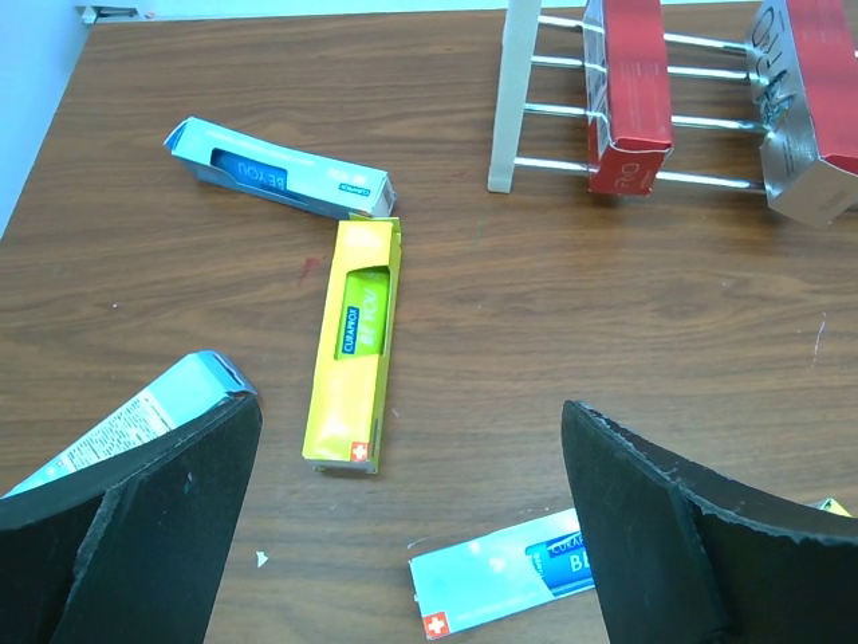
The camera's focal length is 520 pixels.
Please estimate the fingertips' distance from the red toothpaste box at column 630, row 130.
About 0.26 m from the red toothpaste box at column 630, row 130.

